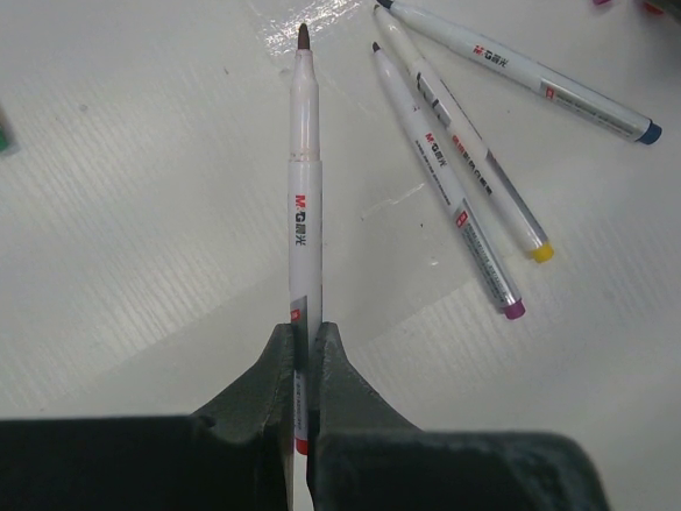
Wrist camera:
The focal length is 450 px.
- pixel of the yellow-ended pen: (462, 137)
- purple-ended pen visible: Yes.
- blue-ended pen in view: Yes.
